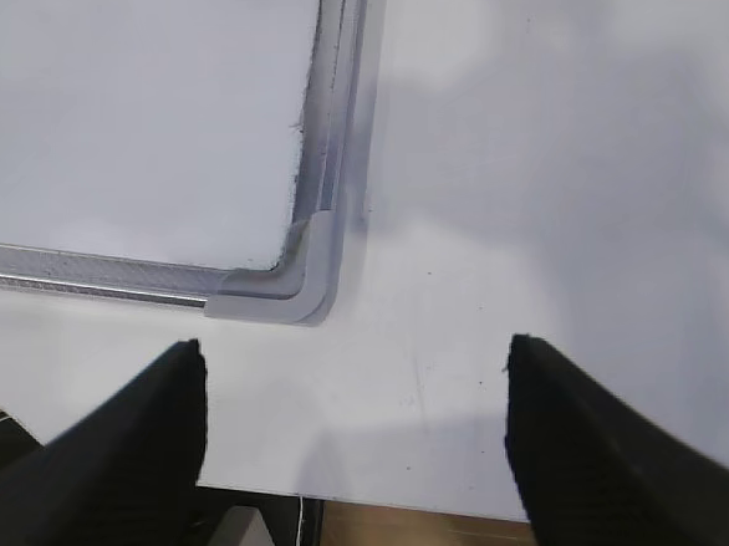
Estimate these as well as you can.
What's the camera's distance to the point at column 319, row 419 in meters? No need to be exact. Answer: 0.26 metres
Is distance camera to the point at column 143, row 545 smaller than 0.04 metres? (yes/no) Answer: no
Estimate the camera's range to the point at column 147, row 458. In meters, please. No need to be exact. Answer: 0.09 metres
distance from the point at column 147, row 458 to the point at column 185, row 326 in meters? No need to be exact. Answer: 0.18 metres
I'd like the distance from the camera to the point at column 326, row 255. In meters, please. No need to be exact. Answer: 0.25 metres
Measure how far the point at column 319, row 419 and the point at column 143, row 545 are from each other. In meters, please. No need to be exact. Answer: 0.17 metres
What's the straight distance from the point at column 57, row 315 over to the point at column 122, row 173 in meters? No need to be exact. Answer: 0.07 metres
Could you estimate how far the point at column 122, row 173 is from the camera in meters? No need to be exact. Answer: 0.27 metres
